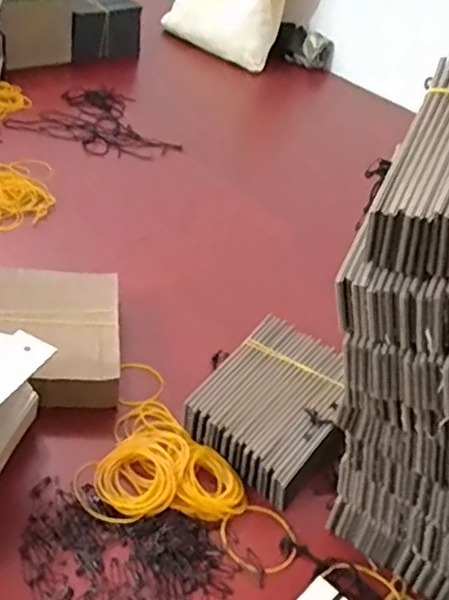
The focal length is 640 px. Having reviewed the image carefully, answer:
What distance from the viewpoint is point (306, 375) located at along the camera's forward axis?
0.49 meters

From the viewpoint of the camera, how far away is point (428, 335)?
28.8 centimetres

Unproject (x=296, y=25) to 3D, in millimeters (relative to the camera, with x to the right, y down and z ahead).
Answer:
(125, -483, 1132)

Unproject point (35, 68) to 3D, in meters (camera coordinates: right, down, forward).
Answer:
(-0.274, -0.334, 0.899)

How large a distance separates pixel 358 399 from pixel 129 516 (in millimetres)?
170

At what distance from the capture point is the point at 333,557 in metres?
0.42

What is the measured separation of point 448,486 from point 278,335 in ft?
0.64

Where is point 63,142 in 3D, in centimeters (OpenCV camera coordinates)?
(-20.1, -19.6, 77.5)

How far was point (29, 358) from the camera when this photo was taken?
0.39 meters

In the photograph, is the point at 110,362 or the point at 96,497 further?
the point at 110,362

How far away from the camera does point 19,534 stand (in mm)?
390

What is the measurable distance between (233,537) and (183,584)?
0.05m

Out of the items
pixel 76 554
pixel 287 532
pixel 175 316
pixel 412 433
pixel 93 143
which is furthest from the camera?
pixel 93 143

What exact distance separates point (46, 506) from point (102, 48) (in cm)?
77.3

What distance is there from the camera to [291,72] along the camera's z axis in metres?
1.15

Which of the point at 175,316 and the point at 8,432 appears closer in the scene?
the point at 8,432

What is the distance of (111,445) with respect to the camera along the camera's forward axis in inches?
17.80

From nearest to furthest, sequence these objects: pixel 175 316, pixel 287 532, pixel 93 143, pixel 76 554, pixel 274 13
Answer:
pixel 76 554 < pixel 287 532 < pixel 175 316 < pixel 93 143 < pixel 274 13

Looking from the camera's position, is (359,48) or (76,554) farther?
(359,48)

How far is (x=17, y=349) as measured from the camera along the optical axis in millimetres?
394

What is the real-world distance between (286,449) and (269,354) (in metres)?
0.09

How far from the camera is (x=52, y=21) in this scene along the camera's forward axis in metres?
0.89

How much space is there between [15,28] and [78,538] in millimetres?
711
